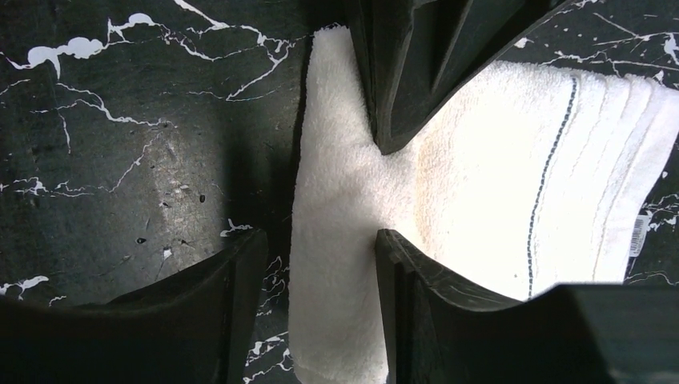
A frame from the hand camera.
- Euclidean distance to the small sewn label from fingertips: 0.23 m
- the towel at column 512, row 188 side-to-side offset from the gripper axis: 0.10 m right
